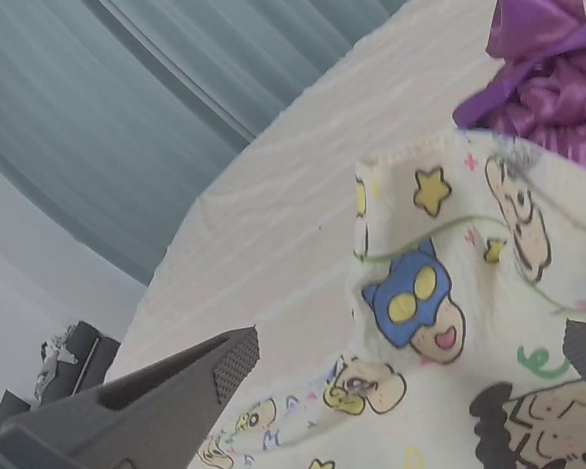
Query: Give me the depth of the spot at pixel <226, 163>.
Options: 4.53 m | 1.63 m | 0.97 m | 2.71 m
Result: 1.63 m
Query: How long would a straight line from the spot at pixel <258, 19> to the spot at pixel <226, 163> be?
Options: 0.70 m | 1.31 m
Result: 0.70 m
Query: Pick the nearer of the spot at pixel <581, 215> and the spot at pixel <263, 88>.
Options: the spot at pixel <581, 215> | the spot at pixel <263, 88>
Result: the spot at pixel <581, 215>
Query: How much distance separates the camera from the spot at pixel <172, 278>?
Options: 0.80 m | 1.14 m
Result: 0.80 m
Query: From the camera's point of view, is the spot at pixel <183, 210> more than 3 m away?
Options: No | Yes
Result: No
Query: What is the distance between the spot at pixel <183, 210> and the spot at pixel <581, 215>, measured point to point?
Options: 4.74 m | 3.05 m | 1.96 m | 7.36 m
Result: 1.96 m
